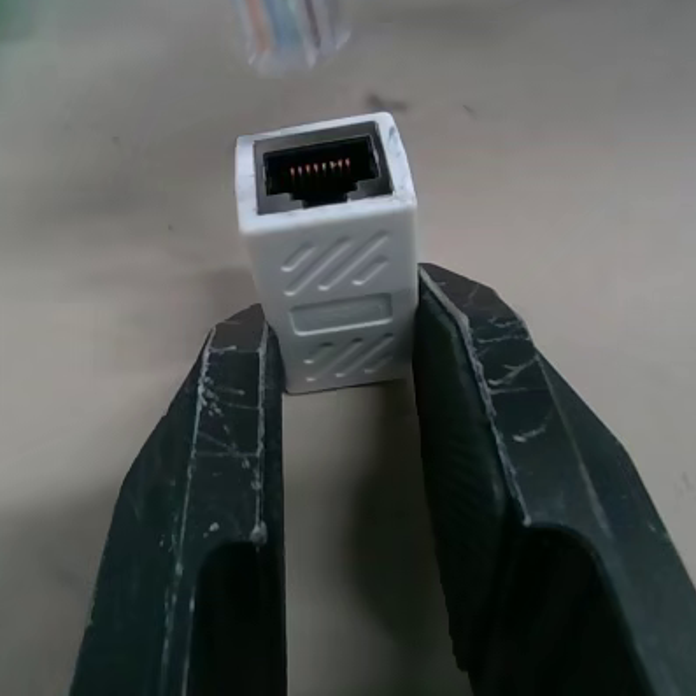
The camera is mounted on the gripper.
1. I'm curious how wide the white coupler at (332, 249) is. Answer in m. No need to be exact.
0.02 metres, roughly.
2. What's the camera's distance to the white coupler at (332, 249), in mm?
That's 82 millimetres.
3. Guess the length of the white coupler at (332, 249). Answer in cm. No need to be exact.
Somewhere around 4 centimetres.
